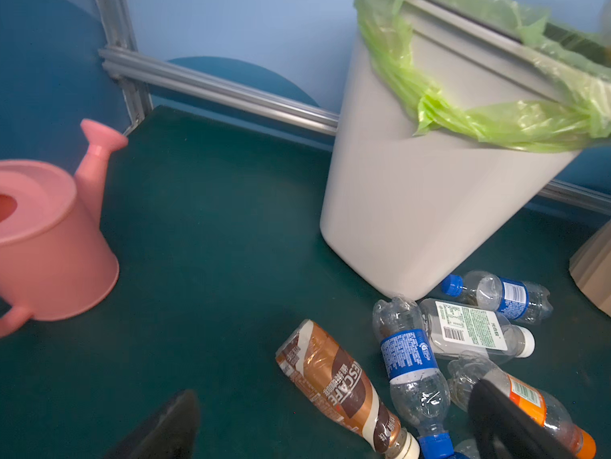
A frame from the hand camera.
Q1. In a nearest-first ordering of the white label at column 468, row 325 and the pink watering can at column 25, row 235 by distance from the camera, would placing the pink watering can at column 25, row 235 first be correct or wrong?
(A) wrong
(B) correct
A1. B

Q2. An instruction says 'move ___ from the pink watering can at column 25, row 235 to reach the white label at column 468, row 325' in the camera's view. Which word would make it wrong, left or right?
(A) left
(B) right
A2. A

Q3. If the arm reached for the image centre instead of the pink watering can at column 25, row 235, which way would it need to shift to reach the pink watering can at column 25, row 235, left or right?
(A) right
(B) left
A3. B

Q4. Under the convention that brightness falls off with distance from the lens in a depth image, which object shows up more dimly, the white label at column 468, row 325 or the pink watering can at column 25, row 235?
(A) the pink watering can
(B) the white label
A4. B

